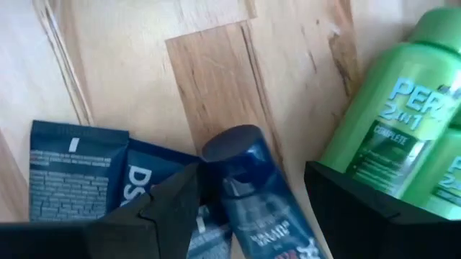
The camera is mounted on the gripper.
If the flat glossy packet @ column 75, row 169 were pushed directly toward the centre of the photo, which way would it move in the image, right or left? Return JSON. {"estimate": "right"}
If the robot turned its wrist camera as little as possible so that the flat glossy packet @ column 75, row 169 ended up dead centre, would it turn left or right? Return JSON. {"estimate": "left"}
